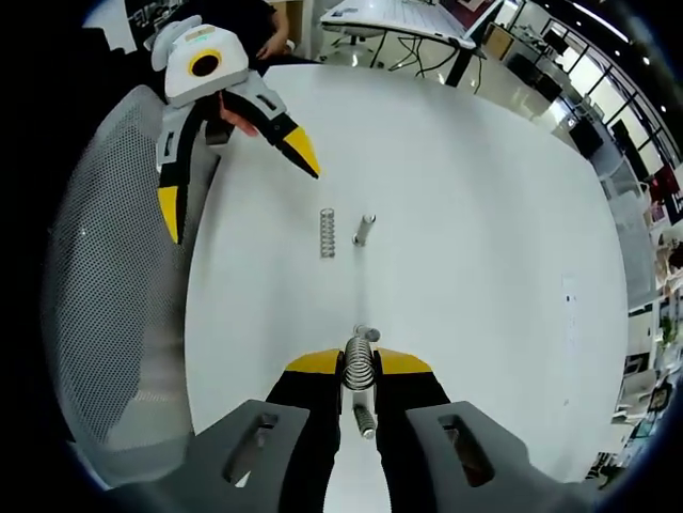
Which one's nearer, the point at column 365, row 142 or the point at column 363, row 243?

the point at column 363, row 243

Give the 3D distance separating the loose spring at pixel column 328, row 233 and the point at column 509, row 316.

260 mm

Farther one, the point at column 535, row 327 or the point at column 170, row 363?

the point at column 535, row 327

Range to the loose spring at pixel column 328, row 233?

245 mm

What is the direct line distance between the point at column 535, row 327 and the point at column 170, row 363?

497 mm

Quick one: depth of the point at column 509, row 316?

240 mm

